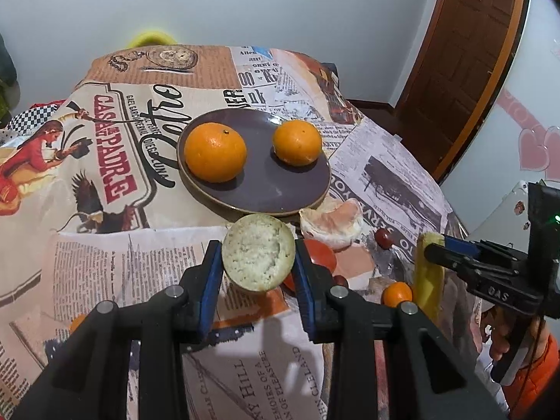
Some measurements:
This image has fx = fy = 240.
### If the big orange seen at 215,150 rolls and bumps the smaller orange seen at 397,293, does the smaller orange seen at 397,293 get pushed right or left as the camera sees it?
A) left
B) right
B)

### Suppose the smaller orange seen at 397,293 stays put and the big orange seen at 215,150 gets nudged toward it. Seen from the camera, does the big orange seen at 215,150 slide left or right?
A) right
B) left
A)

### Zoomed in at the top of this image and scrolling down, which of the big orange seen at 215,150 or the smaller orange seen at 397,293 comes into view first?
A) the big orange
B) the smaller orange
A)

